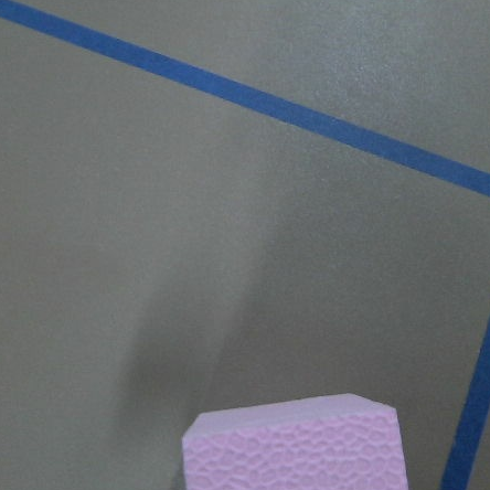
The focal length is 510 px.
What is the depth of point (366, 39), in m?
0.236
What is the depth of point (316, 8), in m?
0.239
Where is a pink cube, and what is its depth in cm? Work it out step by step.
Position in the image: (297, 461)
Endpoints: (182, 454), (403, 454)
Apparent span = 403 − 182 = 221 px
Physical span ≈ 6.2 cm
Depth = focal length × physical span / apparent span = 510 × 6.2 / 221 = 14.3 cm
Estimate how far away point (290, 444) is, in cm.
14.2
